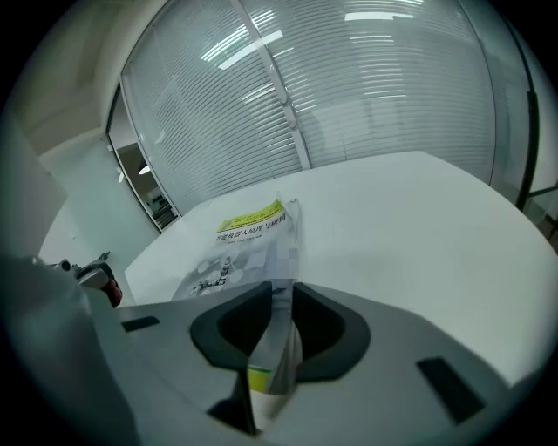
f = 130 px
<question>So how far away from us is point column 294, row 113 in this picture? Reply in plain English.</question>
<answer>Its depth is about 41.0 centimetres.</answer>
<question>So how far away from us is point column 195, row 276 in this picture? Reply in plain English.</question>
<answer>Its depth is about 17.1 centimetres.</answer>
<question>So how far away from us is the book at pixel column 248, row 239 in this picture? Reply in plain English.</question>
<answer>Its depth is about 20.5 centimetres.</answer>
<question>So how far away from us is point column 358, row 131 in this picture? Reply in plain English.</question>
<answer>Its depth is about 38.8 centimetres.</answer>
